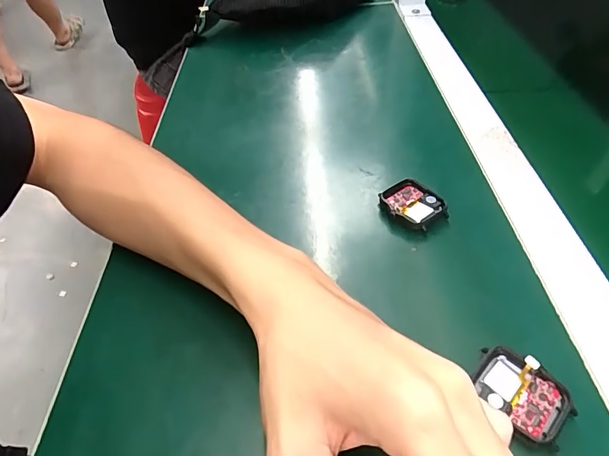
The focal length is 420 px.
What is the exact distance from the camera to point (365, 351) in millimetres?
184

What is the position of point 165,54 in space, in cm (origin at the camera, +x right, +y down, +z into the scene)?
(-32.4, -40.5, 94.5)

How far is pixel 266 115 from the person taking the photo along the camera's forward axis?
1.396 feet

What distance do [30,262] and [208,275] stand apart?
1.319 m

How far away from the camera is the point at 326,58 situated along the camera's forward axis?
520 mm

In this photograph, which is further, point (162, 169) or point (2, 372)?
point (2, 372)

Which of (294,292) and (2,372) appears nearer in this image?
(294,292)

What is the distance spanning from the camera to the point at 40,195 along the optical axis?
5.081 ft

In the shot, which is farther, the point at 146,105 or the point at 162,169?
the point at 146,105

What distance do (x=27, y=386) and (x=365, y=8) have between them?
1153 mm

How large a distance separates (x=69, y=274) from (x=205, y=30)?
3.306 feet

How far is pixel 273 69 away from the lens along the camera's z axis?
1.653 ft

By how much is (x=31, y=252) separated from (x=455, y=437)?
4.845ft

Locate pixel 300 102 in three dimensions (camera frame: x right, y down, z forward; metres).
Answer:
(-0.004, -0.133, 0.433)

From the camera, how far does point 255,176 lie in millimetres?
371

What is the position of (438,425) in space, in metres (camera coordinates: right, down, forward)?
(0.047, 0.070, 0.152)

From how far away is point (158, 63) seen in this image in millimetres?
974

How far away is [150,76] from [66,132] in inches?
31.15

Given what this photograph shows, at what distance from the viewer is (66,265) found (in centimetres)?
128.3

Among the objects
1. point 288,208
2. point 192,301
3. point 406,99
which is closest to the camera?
point 192,301

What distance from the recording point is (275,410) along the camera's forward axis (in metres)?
0.182

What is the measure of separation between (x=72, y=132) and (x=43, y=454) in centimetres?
22.4

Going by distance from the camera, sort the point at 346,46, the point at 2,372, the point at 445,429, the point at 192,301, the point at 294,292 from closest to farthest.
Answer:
the point at 445,429 → the point at 294,292 → the point at 192,301 → the point at 346,46 → the point at 2,372
